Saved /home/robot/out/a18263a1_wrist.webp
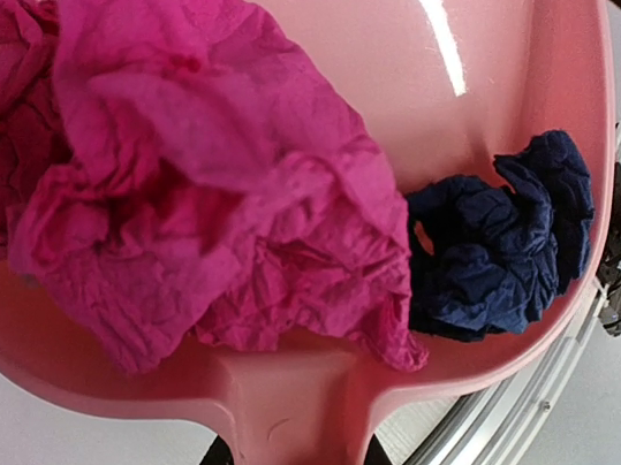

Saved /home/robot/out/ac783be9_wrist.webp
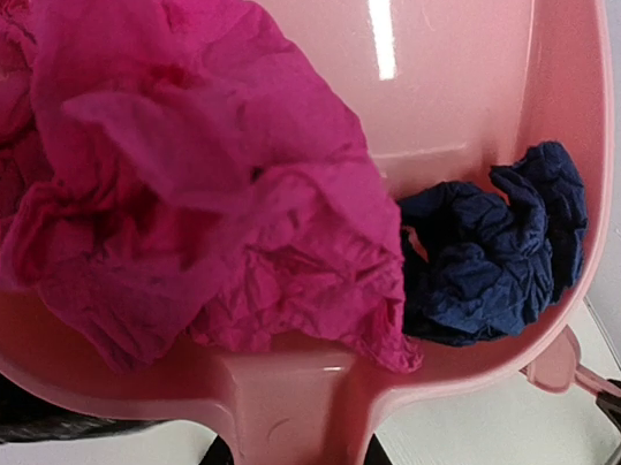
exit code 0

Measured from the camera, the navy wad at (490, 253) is 7 cm away.
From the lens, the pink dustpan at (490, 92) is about 9 cm away.
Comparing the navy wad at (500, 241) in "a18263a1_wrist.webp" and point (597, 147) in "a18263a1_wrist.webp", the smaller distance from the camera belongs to the navy wad at (500, 241) in "a18263a1_wrist.webp".
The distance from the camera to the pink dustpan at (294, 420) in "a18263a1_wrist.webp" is 7 cm.
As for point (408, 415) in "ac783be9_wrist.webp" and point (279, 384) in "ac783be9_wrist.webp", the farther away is point (408, 415) in "ac783be9_wrist.webp".
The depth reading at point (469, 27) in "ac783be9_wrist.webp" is 9 cm.
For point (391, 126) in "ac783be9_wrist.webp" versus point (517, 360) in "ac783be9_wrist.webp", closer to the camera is point (517, 360) in "ac783be9_wrist.webp".
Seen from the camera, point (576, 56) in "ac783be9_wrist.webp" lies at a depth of 7 cm.
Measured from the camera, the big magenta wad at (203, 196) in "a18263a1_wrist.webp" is 5 cm away.
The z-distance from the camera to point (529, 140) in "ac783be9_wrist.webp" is 9 cm.
